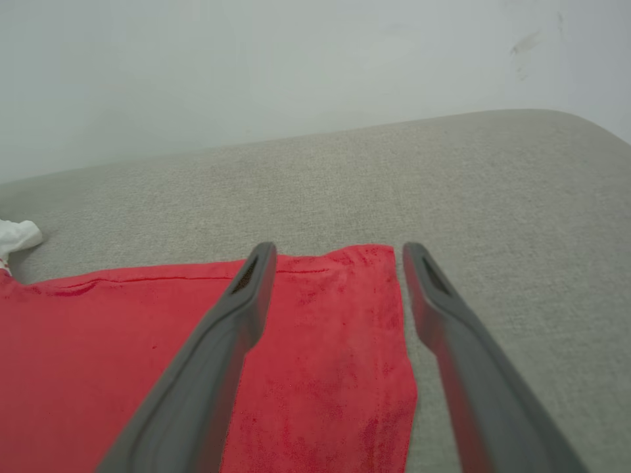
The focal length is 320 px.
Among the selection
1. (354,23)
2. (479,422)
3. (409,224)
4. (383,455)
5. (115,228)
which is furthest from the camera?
(354,23)

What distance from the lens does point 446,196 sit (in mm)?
249

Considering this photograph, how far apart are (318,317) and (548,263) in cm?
14.6

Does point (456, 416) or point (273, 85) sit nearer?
point (456, 416)

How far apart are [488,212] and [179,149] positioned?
1.824 ft

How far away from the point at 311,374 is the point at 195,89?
53.1cm

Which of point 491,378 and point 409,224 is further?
point 409,224

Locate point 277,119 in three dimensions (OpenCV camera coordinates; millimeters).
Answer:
(-68, -207, 571)

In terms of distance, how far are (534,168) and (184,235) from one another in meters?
0.297

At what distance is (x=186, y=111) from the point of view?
56.4cm

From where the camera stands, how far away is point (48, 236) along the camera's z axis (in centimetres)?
29.4

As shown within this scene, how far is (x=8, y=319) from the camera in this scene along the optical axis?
0.721 ft

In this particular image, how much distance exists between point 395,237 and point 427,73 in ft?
1.381

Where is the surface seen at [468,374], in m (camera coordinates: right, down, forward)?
(0.032, 0.029, 0.066)

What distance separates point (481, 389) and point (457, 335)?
0.013 metres

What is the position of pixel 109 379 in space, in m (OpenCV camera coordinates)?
(-0.110, 0.077, 0.176)

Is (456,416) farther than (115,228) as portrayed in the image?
No

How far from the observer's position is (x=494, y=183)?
0.836 feet

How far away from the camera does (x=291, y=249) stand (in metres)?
0.230

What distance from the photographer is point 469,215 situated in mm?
229

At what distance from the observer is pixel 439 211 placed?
23.7 centimetres

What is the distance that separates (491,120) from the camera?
1.170 feet

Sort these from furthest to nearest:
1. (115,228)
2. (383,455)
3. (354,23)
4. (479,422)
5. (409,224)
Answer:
1. (354,23)
2. (115,228)
3. (409,224)
4. (383,455)
5. (479,422)
